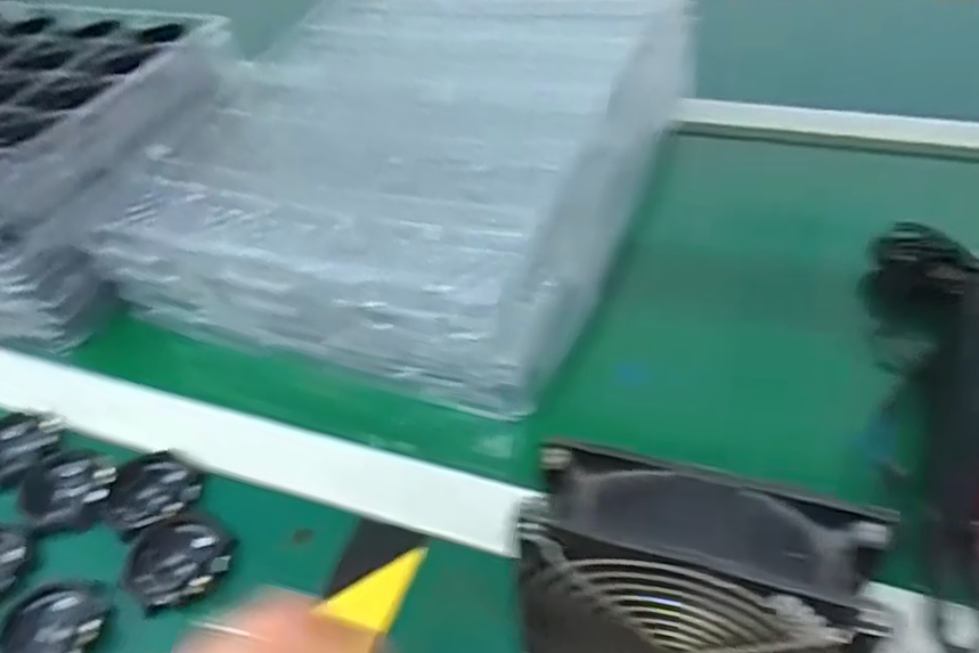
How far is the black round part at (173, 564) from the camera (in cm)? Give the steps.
Opposite edges: (137, 602), (227, 527)
True span ~ 6.0 cm
Apparent span = sqrt((227 - 137)**2 + (602 - 527)**2) = 117 px
Focal length ~ 780 px
Distance from the camera = focal length * true span / apparent span = 780 * 6.0 / 117 = 40.0 cm
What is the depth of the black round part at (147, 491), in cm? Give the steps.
Opposite edges: (104, 522), (202, 471)
True span ~ 6.1 cm
Apparent span = sqrt((202 - 104)**2 + (522 - 471)**2) = 110 px
Distance from the camera = focal length * true span / apparent span = 780 * 6.1 / 110 = 43.3 cm
